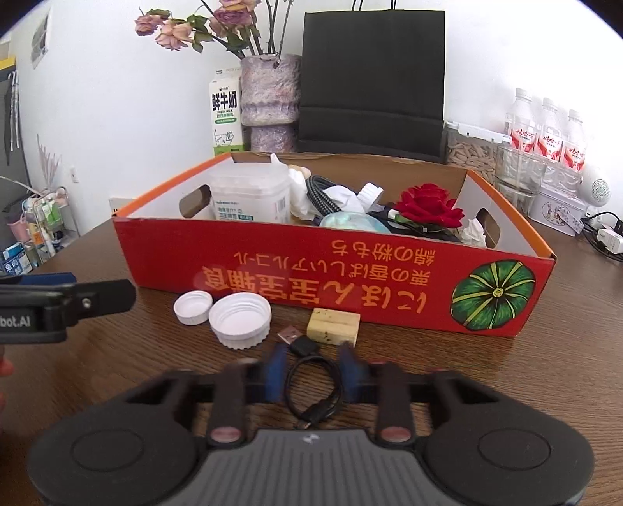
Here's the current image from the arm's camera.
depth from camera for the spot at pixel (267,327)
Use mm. Maybe 186 mm.
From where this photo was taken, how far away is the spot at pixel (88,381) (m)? Roughly 0.148 m.
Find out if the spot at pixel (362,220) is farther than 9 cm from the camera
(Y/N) Y.
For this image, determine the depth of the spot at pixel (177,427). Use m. I'd say 0.054 m.
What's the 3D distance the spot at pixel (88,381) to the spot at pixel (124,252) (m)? About 0.112 m.
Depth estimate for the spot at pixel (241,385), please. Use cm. 7.8 cm, roughly.
